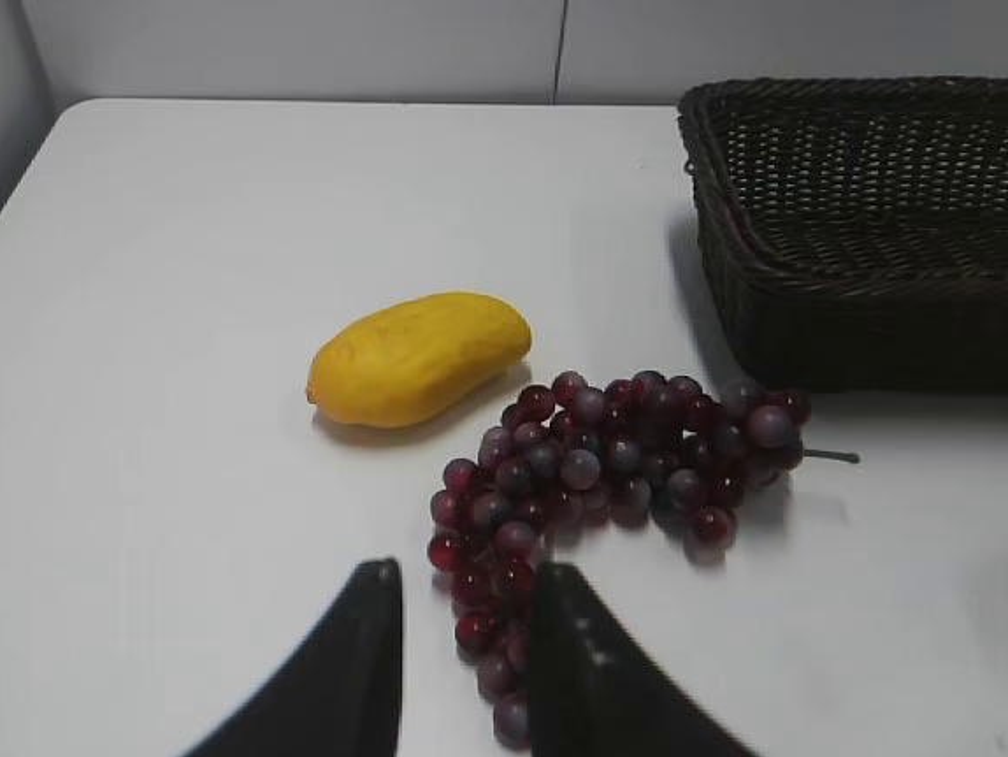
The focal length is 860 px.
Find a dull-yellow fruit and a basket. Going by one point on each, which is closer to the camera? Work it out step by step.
Dull-yellow fruit: at (417, 359), depth ~ 42.0 cm
Basket: at (850, 229), depth ~ 58.5 cm
Compare the depths: 42.0 < 58.5
Closer to the camera: dull-yellow fruit
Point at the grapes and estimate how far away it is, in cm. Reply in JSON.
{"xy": [604, 483], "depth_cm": 40.1}
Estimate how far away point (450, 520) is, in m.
0.374
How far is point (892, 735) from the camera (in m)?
0.352
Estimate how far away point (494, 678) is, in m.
0.340
